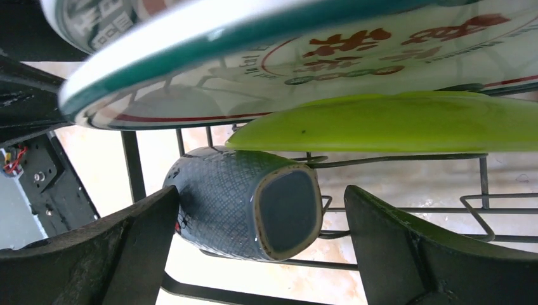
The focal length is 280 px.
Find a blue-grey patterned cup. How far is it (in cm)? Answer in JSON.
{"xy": [249, 218], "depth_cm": 11.7}
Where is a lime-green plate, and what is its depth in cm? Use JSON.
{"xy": [297, 133], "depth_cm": 10.0}
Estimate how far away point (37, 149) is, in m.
0.38
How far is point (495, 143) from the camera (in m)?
0.08
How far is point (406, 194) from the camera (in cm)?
20.7
